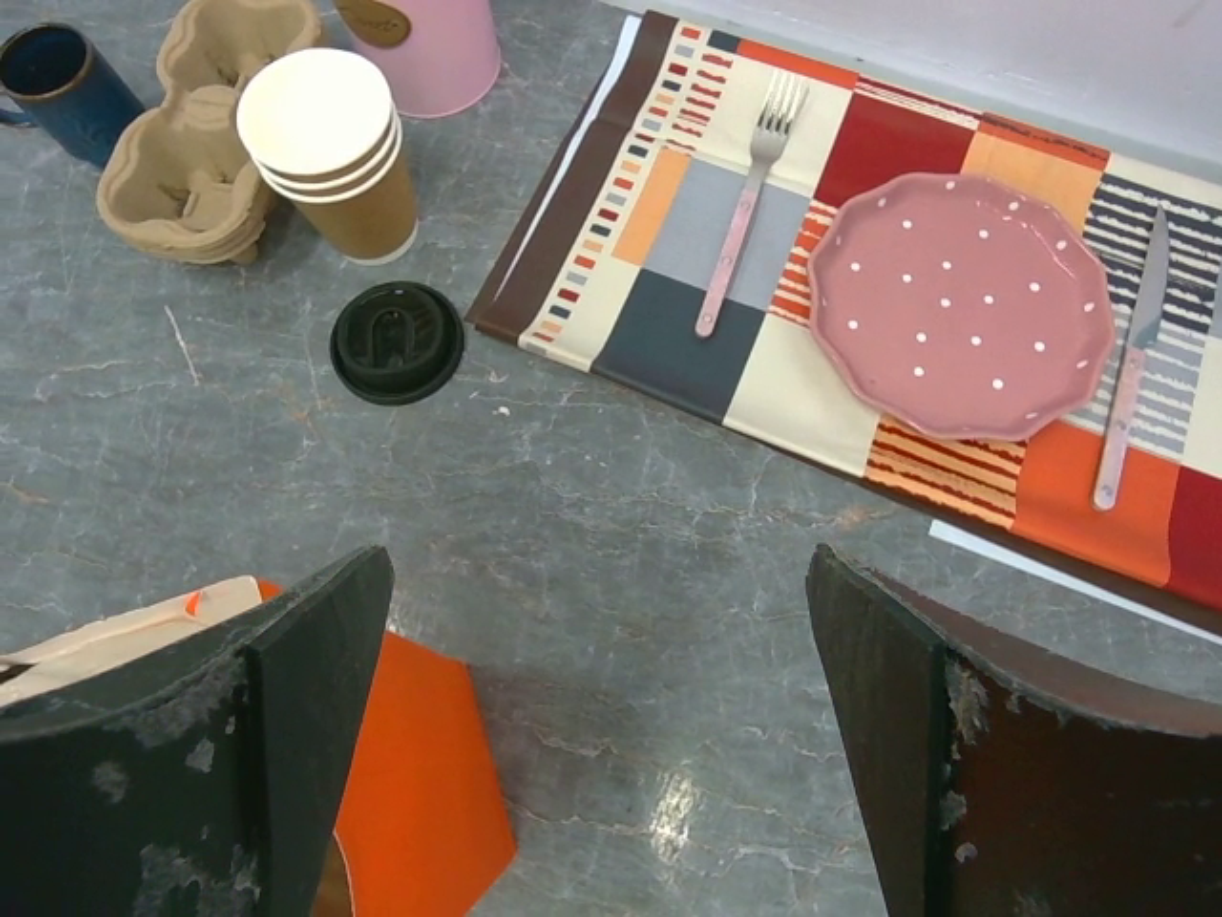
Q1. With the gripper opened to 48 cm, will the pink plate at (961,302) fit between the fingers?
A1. yes

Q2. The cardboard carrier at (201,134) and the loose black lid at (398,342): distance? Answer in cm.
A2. roughly 19.8 cm

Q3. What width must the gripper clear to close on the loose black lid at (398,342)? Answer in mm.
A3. roughly 89 mm

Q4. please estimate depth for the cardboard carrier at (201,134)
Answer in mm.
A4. roughly 499 mm

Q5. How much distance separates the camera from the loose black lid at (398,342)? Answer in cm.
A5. roughly 49.1 cm

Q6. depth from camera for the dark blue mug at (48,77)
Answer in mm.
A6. roughly 513 mm

